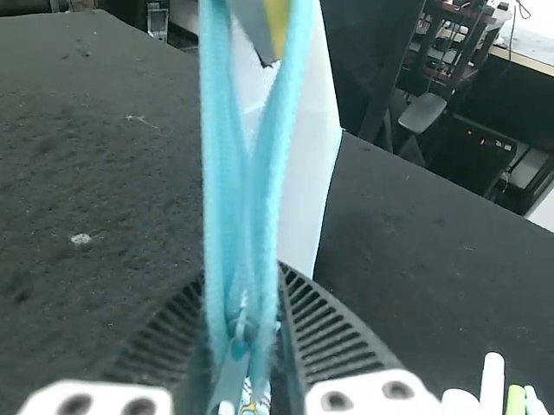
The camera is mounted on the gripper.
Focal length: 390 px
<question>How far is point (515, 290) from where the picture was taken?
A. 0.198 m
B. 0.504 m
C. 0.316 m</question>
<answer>C</answer>
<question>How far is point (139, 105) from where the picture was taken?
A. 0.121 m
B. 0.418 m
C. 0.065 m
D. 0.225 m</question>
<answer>B</answer>
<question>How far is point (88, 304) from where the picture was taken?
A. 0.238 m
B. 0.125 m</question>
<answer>A</answer>
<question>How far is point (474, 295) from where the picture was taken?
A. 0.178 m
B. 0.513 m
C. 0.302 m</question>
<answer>C</answer>
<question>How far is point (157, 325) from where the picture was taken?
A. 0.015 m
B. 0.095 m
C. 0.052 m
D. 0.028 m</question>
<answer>B</answer>
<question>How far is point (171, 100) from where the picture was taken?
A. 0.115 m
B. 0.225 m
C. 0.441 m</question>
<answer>C</answer>
